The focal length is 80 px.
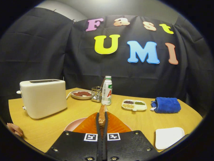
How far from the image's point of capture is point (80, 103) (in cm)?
20.0

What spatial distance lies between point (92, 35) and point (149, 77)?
0.38m

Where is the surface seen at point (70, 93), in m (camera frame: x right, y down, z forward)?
(-0.124, 0.048, 0.240)

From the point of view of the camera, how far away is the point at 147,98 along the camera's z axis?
24.6 centimetres

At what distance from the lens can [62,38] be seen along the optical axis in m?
0.36

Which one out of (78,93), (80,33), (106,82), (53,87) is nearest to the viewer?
(53,87)

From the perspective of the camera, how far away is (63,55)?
1.308ft

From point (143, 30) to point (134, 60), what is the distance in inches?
7.99

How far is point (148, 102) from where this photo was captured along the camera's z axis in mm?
212

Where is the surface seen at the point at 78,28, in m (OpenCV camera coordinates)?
(-0.183, -0.404, 0.384)

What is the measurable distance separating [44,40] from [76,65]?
260 mm

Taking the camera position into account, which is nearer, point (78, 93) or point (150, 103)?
point (150, 103)

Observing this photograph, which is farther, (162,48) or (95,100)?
(162,48)

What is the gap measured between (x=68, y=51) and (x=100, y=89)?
1.178 ft

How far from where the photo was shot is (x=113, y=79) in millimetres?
340

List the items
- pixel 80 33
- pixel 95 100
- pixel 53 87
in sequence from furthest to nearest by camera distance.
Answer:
pixel 80 33 → pixel 95 100 → pixel 53 87

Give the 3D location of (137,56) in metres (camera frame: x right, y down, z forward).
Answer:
(0.132, -0.118, 0.308)

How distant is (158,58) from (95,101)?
0.32 m

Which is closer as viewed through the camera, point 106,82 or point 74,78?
point 106,82

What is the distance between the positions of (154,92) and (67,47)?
55.0 centimetres

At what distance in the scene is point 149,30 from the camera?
0.900ft

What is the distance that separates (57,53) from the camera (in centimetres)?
35.4

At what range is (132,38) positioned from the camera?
30.8 cm
